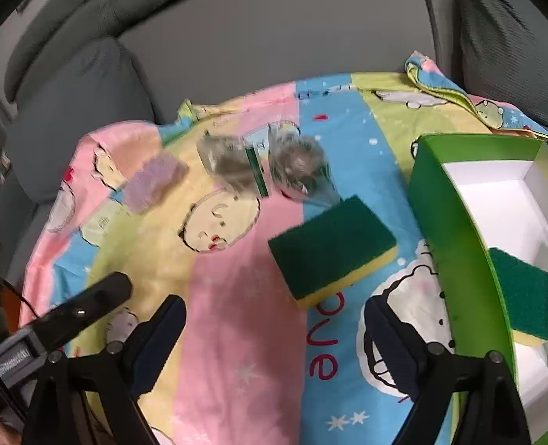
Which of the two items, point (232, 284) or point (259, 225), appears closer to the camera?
point (232, 284)

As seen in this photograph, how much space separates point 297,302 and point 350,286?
2.01 inches

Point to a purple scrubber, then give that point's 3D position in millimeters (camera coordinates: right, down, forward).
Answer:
(154, 181), at (-173, -62, 317)

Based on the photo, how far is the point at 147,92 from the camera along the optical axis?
0.516 meters

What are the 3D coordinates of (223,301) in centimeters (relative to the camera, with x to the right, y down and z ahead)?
(-4.8, 7.5, 21.6)

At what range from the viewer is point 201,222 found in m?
0.289

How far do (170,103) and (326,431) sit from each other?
0.704m

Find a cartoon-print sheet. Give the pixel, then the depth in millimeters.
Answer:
[237,329], 195 millimeters

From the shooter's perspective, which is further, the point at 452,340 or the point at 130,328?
the point at 130,328

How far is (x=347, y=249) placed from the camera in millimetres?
178

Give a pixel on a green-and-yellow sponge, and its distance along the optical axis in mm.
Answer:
[332, 247], 183 mm

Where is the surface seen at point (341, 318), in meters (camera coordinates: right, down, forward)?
(0.053, 0.076, 0.176)

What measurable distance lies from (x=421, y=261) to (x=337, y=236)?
3.24 inches

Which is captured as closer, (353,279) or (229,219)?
(353,279)

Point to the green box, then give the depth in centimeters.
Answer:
(452,231), 13.8 centimeters

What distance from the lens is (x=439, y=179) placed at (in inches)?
5.80

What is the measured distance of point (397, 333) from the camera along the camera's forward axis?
0.245 ft

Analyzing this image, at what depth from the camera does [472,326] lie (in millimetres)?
108

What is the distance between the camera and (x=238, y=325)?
0.647ft

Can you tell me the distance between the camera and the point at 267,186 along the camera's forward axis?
0.900 feet

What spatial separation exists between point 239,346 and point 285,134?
212mm
